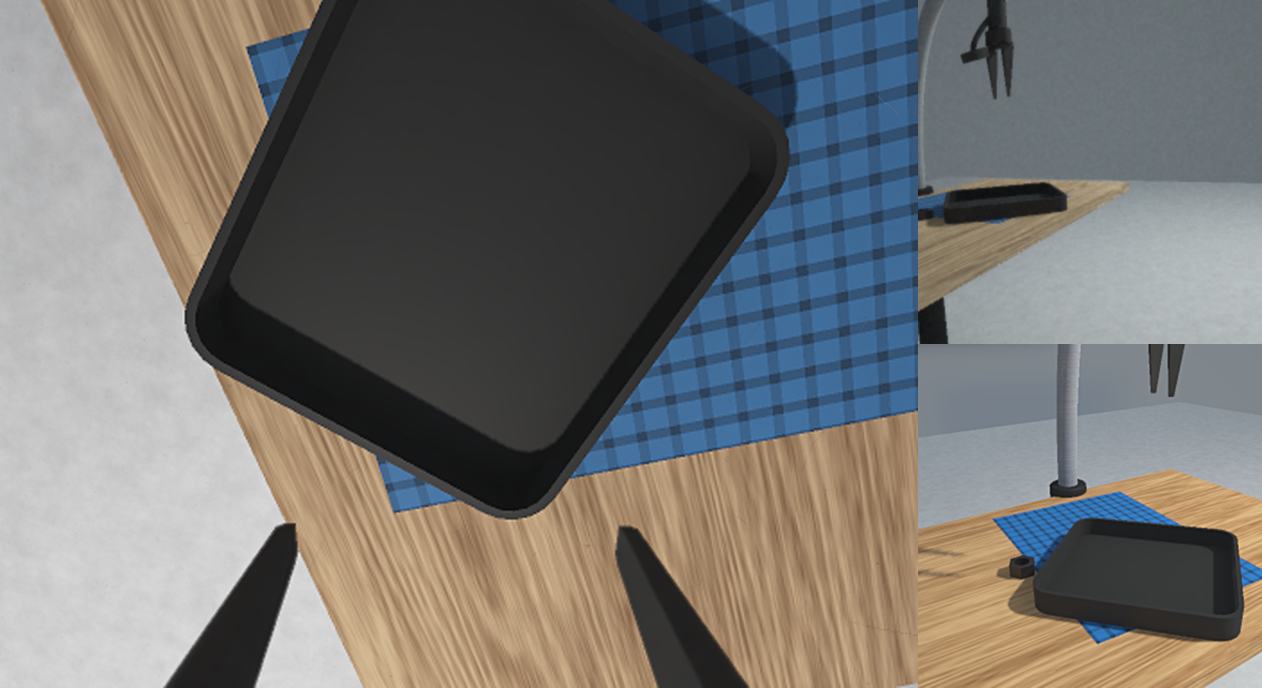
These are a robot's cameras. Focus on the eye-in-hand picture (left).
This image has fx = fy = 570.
the point at (x=223, y=451) depth from viewpoint = 117.3 cm
real distance the point at (x=89, y=564) to the tray at (x=478, y=231) = 135.5 cm
true distance the point at (x=191, y=534) to the point at (x=889, y=288) = 129.6 cm
3D distance between the point at (x=223, y=451) and the point at (x=12, y=155) = 65.6 cm
depth reading for the tray at (x=478, y=231) = 35.3 cm
distance from camera to the point at (x=11, y=372) = 113.9 cm
the point at (x=12, y=155) distance to camera = 101.8 cm
